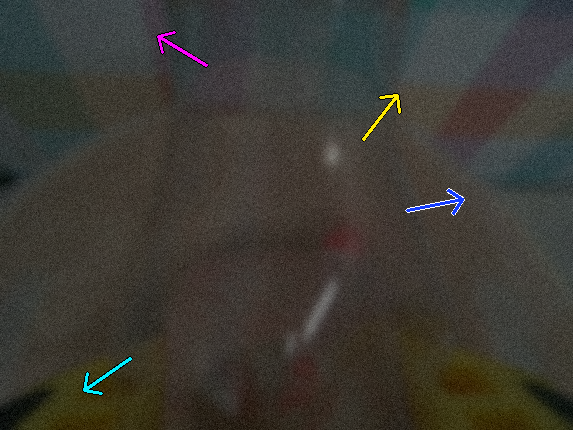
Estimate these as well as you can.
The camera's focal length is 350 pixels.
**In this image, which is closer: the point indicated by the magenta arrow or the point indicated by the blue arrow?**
The point indicated by the blue arrow.

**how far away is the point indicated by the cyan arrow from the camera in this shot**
About 6.2cm.

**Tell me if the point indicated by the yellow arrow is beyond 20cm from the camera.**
Yes.

